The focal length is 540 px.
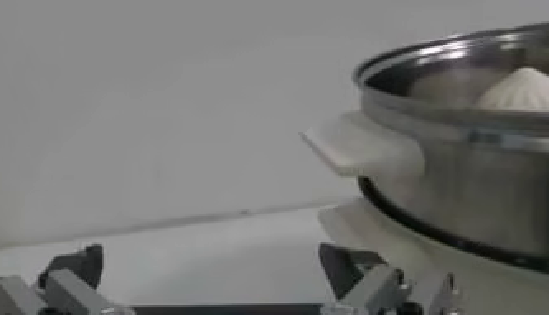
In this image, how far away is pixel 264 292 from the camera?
537mm

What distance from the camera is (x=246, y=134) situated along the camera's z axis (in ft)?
2.277

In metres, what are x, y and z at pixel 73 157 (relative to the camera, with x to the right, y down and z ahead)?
(-0.258, 0.001, 0.667)

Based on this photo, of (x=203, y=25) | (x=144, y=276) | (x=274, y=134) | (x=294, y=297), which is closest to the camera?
(x=294, y=297)

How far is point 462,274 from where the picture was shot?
0.303 metres

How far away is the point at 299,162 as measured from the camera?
2.353 ft

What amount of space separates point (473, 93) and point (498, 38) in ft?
0.166

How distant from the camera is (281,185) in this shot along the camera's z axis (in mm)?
723

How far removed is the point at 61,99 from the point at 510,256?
536mm

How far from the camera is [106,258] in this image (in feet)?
2.036

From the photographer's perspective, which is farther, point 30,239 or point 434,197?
point 30,239

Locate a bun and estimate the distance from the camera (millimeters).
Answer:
[534,93], 417 millimeters

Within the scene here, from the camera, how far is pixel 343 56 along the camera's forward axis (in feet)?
2.239

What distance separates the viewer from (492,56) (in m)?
0.486

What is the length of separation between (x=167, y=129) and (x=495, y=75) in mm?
373

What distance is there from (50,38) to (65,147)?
139mm

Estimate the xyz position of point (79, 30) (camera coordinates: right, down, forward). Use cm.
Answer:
(-23.4, -15.3, 61.9)

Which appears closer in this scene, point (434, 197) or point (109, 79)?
point (434, 197)
